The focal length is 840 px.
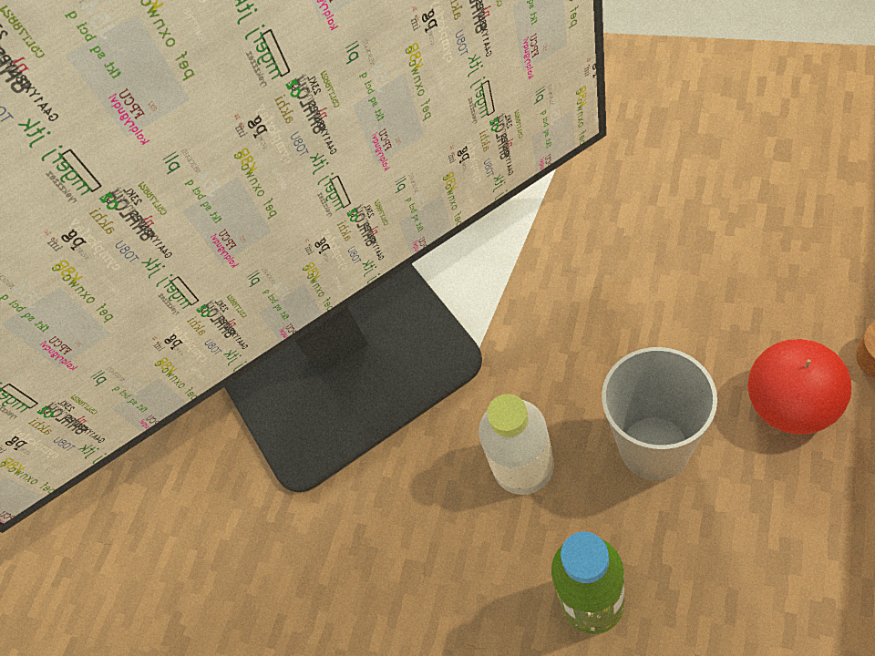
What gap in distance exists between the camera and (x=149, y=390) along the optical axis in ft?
2.161

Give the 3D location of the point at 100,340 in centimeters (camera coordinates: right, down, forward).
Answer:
(-23.8, 0.9, 59.3)

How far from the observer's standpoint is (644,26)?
2128mm

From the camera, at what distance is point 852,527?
25.52 inches

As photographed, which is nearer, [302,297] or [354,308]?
[302,297]

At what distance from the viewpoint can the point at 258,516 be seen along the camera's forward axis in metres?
0.749

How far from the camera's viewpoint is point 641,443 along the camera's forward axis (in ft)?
1.985

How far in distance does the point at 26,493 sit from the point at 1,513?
26 millimetres

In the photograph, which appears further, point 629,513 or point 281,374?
point 281,374

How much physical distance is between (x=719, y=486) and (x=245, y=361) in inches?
15.89

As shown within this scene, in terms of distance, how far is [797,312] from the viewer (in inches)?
29.30

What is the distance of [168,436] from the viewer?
0.808m

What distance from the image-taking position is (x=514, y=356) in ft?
2.550

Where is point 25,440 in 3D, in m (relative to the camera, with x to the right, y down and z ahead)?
(-0.305, 0.084, 0.622)

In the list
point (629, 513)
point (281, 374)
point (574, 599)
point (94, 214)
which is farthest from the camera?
point (281, 374)

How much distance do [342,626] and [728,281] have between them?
458 millimetres

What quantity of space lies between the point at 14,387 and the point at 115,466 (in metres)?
0.243
